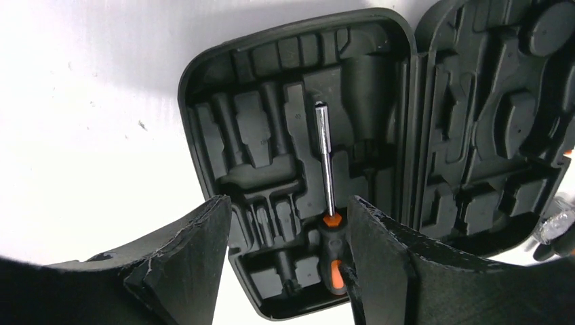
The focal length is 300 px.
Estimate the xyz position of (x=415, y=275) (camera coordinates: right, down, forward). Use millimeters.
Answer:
(29, 24, 66)

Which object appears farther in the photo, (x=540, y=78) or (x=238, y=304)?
(x=238, y=304)

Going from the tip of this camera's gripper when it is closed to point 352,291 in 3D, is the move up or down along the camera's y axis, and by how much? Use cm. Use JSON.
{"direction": "down", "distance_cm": 7.6}

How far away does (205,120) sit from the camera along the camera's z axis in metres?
0.177

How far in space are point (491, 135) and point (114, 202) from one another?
0.310m

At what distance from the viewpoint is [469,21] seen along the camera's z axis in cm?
19.3

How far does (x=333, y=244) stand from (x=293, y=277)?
0.175 feet

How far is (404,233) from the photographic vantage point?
0.302 feet

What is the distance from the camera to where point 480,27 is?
0.197 metres

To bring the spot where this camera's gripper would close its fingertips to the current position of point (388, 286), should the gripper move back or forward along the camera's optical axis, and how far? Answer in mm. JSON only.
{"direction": "back", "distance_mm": 65}

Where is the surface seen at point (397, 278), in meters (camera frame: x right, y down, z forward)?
(0.029, 0.029, 0.077)

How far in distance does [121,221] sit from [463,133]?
28.4cm

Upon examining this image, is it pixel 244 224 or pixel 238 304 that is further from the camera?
pixel 238 304

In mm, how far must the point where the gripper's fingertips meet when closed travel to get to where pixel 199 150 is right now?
69

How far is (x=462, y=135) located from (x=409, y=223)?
3.34 inches

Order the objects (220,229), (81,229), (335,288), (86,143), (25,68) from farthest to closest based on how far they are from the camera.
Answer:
(335,288) > (81,229) > (86,143) > (25,68) > (220,229)

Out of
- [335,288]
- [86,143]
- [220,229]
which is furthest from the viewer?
[335,288]

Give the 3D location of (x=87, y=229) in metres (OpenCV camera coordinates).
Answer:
(-0.156, 0.047, 0.230)

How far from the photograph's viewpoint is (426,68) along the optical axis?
17.9cm

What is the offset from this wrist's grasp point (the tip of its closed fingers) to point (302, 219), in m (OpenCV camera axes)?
(0.014, 0.020, 0.082)

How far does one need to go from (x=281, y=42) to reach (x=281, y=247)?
16.3 cm

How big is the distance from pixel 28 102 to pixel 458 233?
360 mm

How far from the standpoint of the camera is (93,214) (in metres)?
0.224

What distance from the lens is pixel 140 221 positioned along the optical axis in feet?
0.771

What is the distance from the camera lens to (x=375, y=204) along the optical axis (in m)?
0.240

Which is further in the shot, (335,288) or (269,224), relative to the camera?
(335,288)

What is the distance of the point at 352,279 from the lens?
22.6 centimetres
